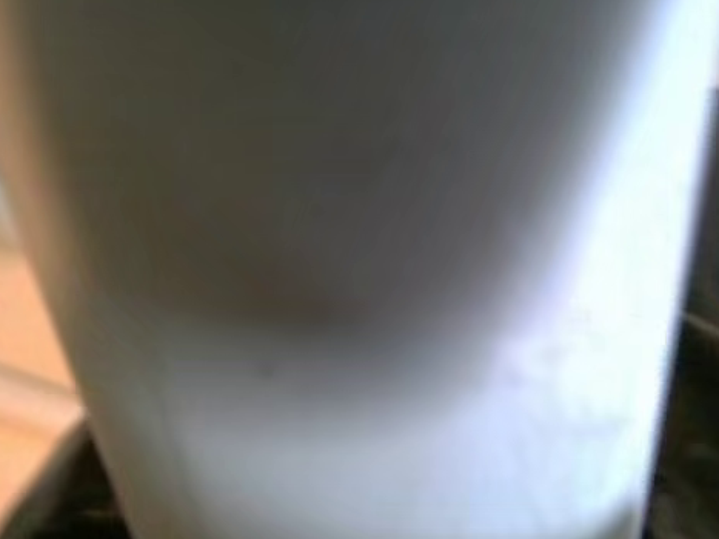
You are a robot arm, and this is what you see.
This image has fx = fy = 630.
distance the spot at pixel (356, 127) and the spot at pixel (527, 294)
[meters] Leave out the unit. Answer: 0.020
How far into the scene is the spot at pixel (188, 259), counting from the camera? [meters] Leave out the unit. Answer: 0.051
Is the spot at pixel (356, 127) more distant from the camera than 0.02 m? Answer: Yes
